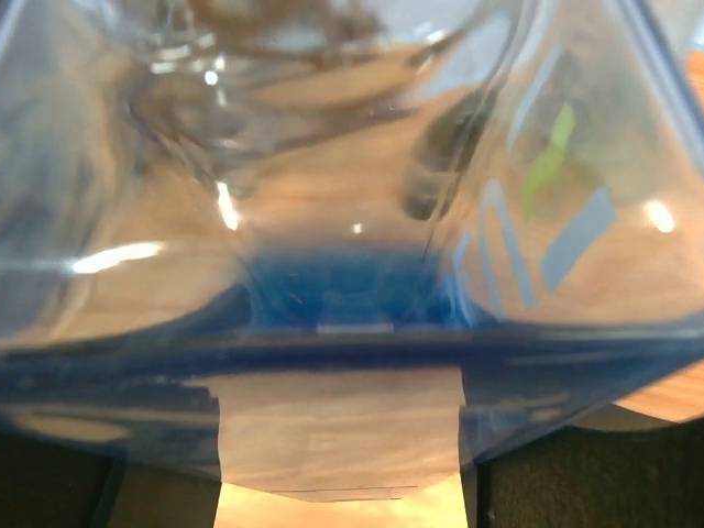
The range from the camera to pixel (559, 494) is 61 mm.
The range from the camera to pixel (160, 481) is 84 mm.
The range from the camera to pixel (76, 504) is 63 mm.
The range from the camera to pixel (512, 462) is 79 mm.
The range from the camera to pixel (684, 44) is 506 mm.
